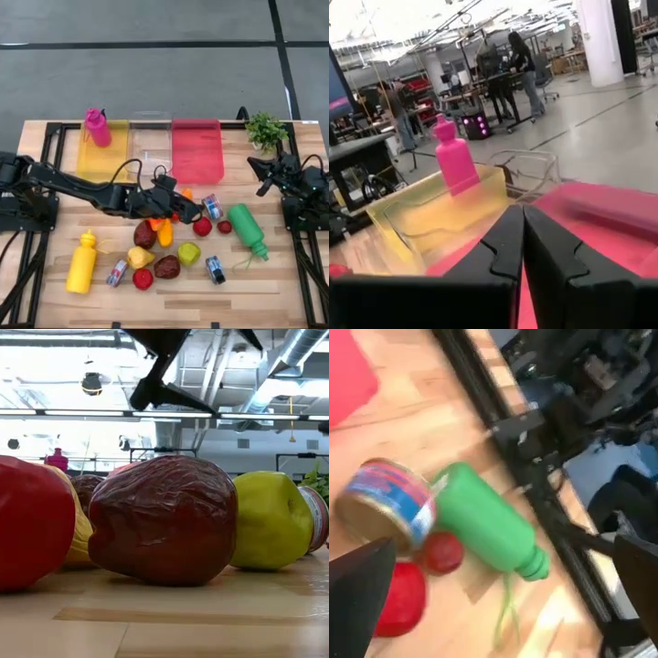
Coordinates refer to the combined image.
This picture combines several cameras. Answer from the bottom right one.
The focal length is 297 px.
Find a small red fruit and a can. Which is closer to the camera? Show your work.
Small red fruit: pixel (443, 551), depth: about 29.7 cm
Can: pixel (386, 503), depth: about 23.1 cm
Comparison: 23.1 < 29.7
Answer: can
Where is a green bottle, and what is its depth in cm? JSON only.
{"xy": [484, 515], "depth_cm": 32.4}
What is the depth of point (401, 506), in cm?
23.4
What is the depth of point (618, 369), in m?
0.251
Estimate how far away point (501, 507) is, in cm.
33.9
